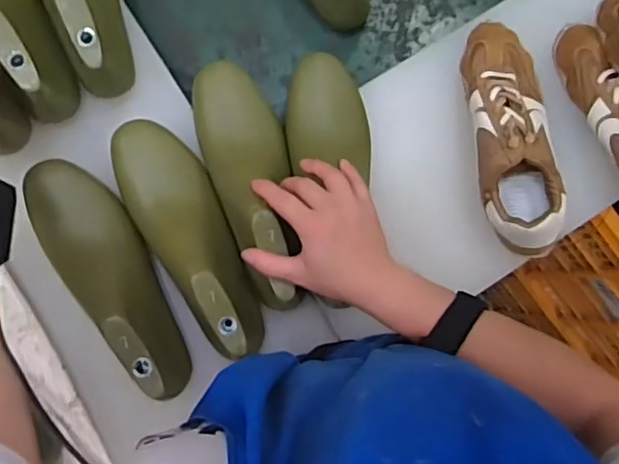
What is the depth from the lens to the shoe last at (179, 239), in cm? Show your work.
Edge pixels: (137, 119), (236, 359)
Physical size across the view ≈ 23.7 cm
Apparent size = √((236 - 137)² + (359 - 119)²) = 260 px
Focal length ≈ 610 px
Depth = focal length × physical size / apparent size = 610 × 23.7 / 260 = 55.6 cm
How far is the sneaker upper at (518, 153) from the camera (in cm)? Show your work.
Edge pixels: (482, 22), (539, 254)
Physical size across the view ≈ 23.6 cm
Apparent size = √((539 - 482)² + (254 - 22)²) = 239 px
Depth = focal length × physical size / apparent size = 610 × 23.6 / 239 = 60.2 cm
